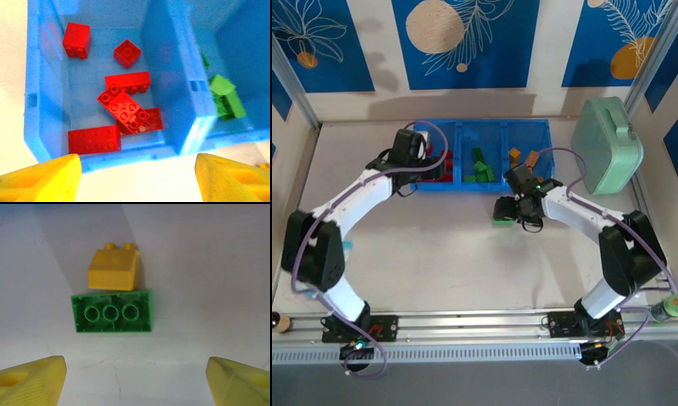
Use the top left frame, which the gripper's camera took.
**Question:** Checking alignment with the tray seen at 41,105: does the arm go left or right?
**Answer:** left

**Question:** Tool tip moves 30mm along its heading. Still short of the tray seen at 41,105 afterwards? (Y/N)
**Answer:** Y

